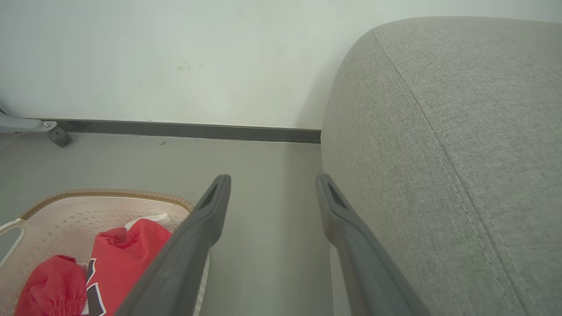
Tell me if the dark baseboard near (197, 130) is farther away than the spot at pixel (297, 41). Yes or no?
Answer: Yes.
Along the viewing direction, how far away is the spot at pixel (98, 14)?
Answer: 16.1 inches.
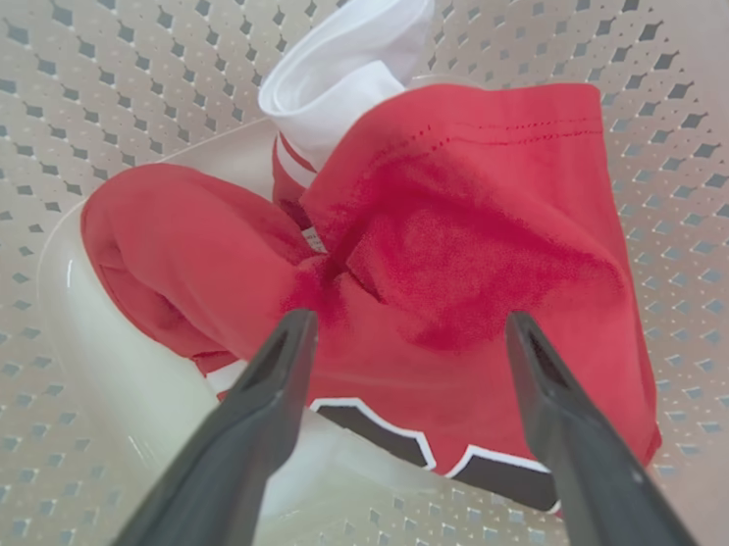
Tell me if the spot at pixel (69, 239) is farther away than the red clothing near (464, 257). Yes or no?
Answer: Yes.
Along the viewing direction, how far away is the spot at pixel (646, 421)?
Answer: 5.6 inches.
